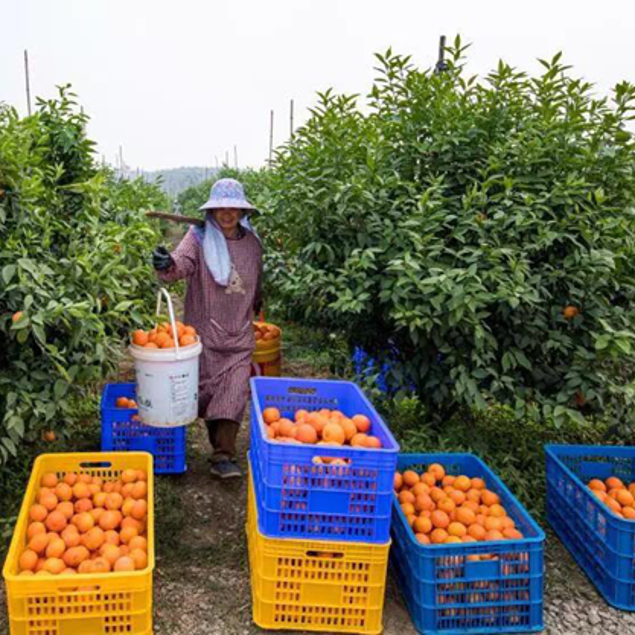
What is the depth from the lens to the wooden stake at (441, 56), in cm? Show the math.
Edges: (443, 35), (440, 72)
Physical size parallel to the image plane ≈ 25.5 cm
Size in the image = √((443 − 440)² + (72 − 35)²) = 37 px
Focal length ≈ 580 px
Distance from the camera = focal length × physical size ÷ size in the image = 580 × 25.5 ÷ 37 = 399.7 cm
